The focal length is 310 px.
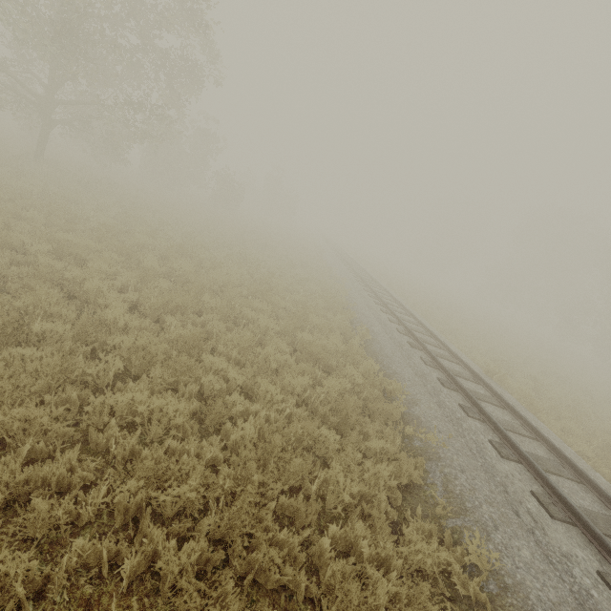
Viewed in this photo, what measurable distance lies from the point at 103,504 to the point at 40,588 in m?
0.76

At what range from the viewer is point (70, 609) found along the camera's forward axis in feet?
8.07

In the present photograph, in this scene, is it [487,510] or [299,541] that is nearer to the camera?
[299,541]

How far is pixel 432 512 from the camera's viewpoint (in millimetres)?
4680

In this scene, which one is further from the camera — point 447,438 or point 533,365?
point 533,365

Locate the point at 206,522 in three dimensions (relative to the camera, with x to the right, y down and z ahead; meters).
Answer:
(-1.03, 2.27, 3.20)

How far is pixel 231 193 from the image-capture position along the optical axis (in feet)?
96.2

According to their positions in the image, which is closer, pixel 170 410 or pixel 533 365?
pixel 170 410

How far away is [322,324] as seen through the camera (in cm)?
984

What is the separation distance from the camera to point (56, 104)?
15.3 metres

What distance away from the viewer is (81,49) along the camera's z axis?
40.3 feet

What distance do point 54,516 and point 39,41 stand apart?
17.6 meters

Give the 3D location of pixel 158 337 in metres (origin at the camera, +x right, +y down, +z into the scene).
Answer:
(-2.83, 0.61, 5.86)

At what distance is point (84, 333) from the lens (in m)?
5.16

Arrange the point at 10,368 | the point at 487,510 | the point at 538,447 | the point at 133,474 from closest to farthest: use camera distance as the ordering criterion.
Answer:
the point at 133,474
the point at 10,368
the point at 487,510
the point at 538,447

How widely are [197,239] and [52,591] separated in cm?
1292

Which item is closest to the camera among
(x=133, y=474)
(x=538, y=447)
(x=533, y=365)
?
(x=133, y=474)

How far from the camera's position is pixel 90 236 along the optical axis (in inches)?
361
